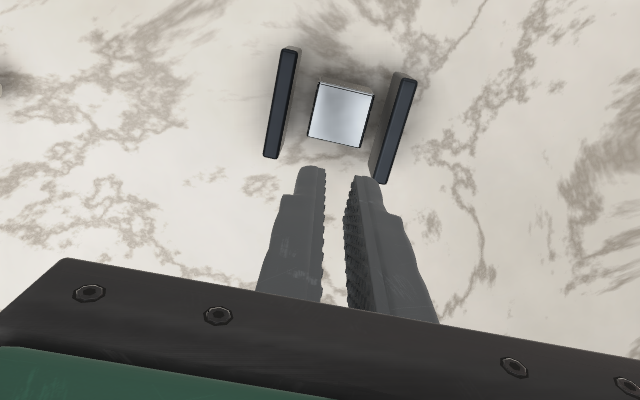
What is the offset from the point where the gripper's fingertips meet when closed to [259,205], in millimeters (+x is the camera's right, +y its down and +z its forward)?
(-70, 8, 248)

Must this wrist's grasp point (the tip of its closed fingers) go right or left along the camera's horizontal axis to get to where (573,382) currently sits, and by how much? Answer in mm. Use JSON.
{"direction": "right", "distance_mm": 36}

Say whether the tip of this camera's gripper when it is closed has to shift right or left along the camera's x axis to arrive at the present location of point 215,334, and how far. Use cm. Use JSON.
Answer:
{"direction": "left", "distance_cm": 2.3}

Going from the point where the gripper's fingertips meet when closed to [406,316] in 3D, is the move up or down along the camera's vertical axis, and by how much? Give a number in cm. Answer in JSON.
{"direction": "down", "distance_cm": 2.8}

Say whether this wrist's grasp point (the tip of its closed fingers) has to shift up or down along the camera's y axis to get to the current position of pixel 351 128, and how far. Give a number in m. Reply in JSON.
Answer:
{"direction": "up", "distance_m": 0.060}

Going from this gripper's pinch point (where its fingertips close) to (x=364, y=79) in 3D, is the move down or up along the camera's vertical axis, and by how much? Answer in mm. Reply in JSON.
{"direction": "up", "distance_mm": 109}

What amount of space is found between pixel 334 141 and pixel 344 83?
0.172 ft

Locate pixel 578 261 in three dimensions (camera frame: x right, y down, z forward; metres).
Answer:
(0.281, 0.067, 0.450)

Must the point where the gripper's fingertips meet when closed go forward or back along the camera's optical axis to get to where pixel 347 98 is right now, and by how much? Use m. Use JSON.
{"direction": "forward", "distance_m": 0.163}

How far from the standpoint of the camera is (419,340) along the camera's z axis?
2.82 inches

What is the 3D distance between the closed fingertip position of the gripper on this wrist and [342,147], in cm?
22.7

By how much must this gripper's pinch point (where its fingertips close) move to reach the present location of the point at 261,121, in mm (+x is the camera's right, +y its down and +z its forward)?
(-63, -74, 213)

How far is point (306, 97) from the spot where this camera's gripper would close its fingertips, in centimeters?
22.5

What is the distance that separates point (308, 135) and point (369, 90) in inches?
2.60

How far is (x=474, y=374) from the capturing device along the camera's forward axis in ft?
0.219

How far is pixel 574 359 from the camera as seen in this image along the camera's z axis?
0.247ft

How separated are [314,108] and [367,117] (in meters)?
0.046

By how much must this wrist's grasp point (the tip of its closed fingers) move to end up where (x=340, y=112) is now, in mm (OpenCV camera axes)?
(11, -73, 168)

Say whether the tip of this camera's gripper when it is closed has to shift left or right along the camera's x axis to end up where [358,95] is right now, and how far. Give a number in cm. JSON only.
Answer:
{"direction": "right", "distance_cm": 2.6}

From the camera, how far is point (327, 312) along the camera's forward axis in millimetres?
74
